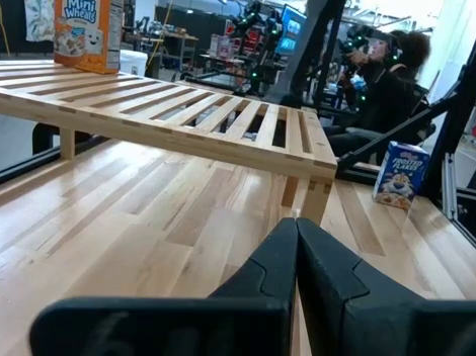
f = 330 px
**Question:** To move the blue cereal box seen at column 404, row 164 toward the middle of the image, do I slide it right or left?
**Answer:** left

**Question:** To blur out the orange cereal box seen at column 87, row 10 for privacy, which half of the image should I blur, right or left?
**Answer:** left

